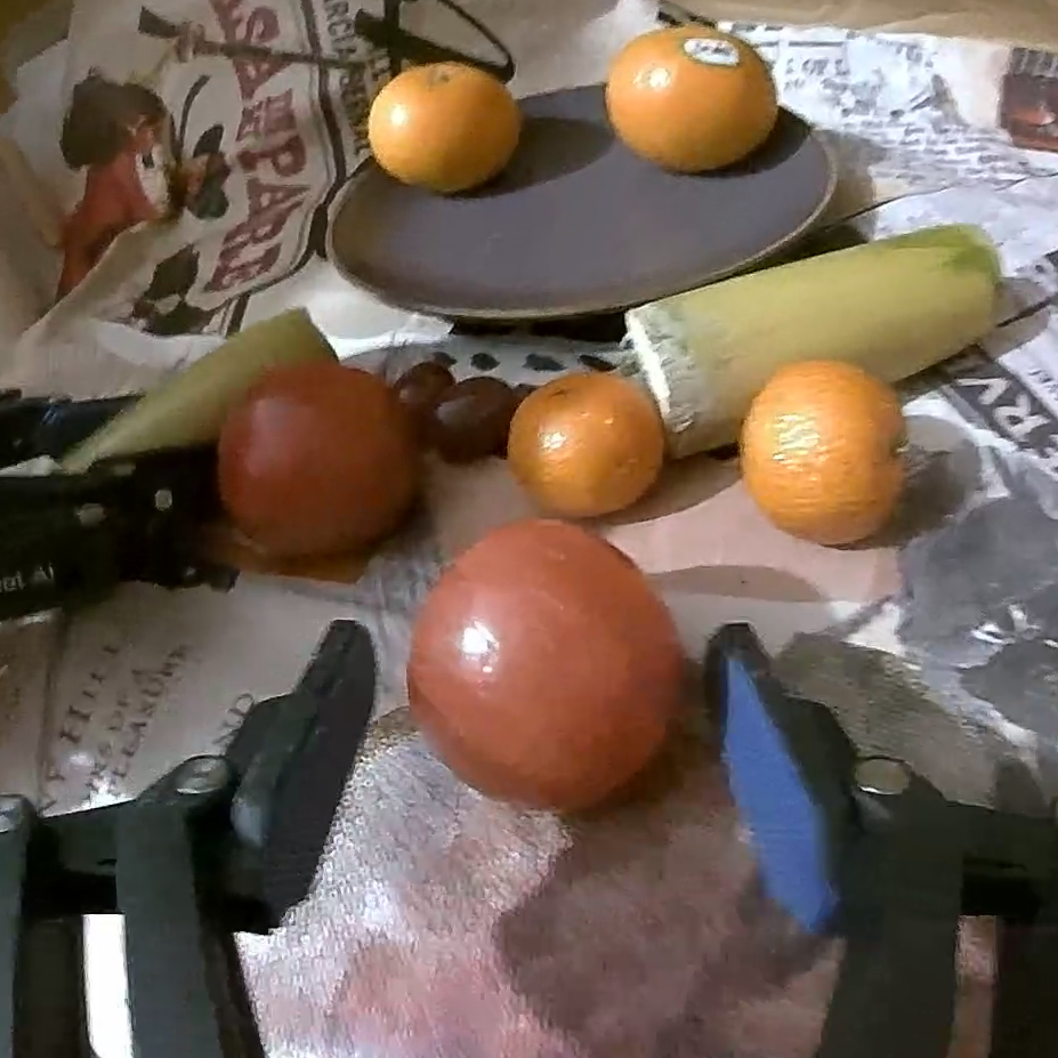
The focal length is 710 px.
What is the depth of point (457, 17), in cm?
30.6
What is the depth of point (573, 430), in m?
0.145
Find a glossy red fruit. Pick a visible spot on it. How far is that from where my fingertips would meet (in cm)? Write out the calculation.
Where the fingertips would meet: pixel (542, 662), depth ≈ 12.9 cm
Glossy red fruit: pixel (546, 651), depth ≈ 9.0 cm
Ahead = object depth - fingertip depth = 9.0 - 12.9 = -3.9 cm
Right of the fingertips ≈ 0.0 cm
Down from the fingertips ≈ -1.3 cm
Total distance = √(ahead² + right² + down²) = √((-3.9)² + 0.0² + (-1.3)²) = 4.1 cm
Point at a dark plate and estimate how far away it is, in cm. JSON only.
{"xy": [584, 228], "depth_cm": 24.7}
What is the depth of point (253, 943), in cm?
10.3
